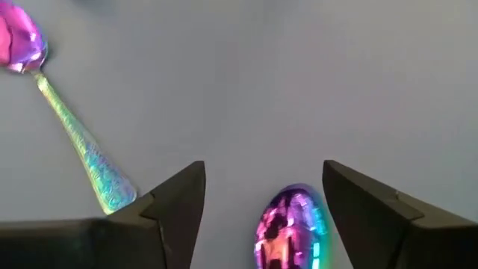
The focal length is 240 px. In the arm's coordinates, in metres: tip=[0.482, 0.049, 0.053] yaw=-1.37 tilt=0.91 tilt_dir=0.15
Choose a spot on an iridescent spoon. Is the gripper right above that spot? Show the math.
Iridescent spoon: pixel (24, 45)
Going straight down, the gripper lands at: (250, 206)
Offset right in the image ~ -0.173 m
Offset up in the image ~ 0.110 m
Image right, in the arm's axes = (cos(yaw), sin(yaw)) = (cos(-1.37), sin(-1.37)) = (0.199, -0.980)
Image up, in the arm's axes = (-sin(yaw), cos(yaw)) = (0.980, 0.199)
Move = offset right * image right + offset up * image up = -0.173 * (0.199, -0.980) + 0.110 * (0.980, 0.199) = (0.073, 0.191) m
Target = tip + move = (0.482, 0.049) + (0.073, 0.191) = (0.555, 0.240) m
Distance to move = sqrt(0.073**2 + 0.191**2) = 0.204 m
Lined up (within 0.02 m)? 0.204 >= 0.02, so no
